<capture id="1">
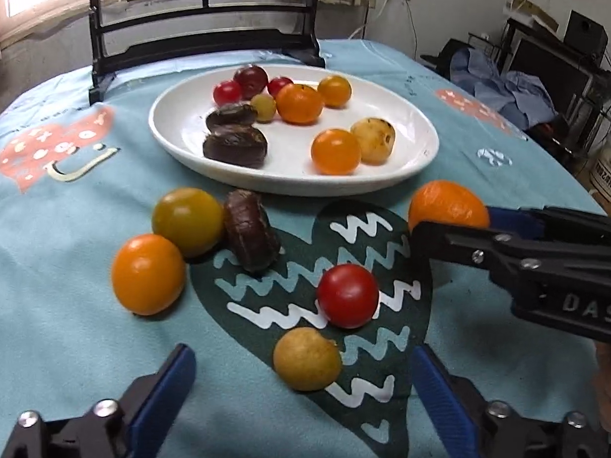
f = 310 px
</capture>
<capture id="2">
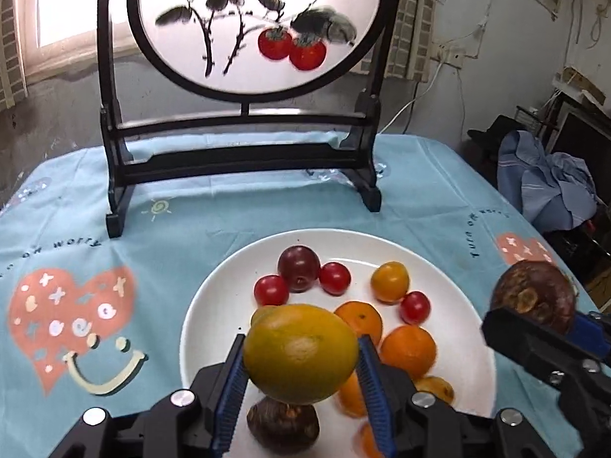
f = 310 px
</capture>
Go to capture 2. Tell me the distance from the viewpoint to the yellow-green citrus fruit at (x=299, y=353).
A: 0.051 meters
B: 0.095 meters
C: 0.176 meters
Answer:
B
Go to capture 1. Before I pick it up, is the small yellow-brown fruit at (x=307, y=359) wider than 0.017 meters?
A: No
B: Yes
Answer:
B
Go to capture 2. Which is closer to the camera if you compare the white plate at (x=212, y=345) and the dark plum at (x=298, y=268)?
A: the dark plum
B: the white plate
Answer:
B
